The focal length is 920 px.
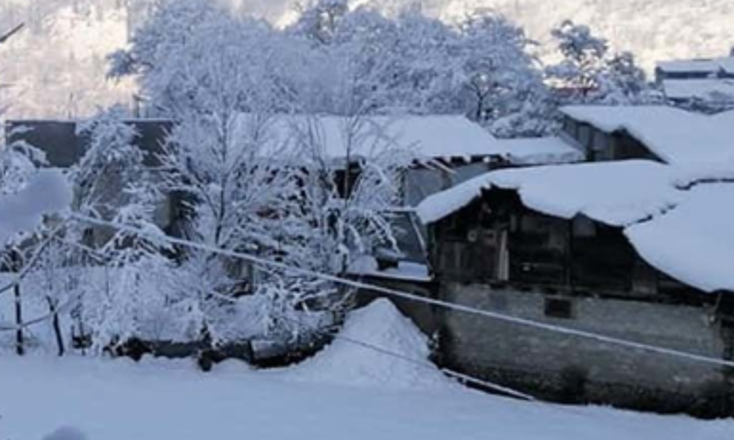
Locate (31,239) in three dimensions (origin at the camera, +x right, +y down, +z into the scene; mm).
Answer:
(-8050, 466, 21201)

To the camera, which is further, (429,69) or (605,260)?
(429,69)

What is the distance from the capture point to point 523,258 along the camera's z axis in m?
19.1

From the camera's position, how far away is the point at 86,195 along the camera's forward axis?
2346 centimetres

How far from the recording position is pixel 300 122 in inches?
919

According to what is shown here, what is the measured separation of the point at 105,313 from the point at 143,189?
465 centimetres

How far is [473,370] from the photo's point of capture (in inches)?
774

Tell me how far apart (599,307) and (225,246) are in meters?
8.71

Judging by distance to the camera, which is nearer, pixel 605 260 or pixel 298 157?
pixel 605 260

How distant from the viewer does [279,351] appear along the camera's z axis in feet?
67.9

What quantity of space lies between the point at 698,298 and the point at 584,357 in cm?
235

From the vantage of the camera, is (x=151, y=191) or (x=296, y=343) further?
(x=151, y=191)

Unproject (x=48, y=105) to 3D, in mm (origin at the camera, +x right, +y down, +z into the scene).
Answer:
(-18107, -6531, 50280)

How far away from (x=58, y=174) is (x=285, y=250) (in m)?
20.6

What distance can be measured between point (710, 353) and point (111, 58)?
3846 centimetres

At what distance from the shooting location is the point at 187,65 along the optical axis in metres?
30.0

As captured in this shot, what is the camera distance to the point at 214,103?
23.7 meters

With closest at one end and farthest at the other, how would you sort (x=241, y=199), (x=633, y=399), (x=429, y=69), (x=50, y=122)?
(x=633, y=399), (x=241, y=199), (x=50, y=122), (x=429, y=69)

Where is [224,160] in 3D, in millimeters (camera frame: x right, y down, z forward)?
(-3539, -1462, 22404)

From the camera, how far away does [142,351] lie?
21.1 m

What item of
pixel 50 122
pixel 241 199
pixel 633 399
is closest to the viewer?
pixel 633 399

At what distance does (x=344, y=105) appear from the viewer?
26270mm

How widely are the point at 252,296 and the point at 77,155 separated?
10145 mm
